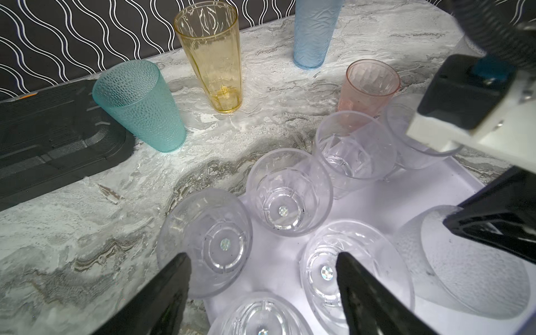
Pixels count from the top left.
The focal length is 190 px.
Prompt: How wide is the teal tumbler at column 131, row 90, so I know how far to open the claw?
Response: 7.4 cm.

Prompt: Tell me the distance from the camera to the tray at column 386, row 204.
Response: 25.8 cm.

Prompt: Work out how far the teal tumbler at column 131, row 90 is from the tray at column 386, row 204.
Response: 38.3 cm.

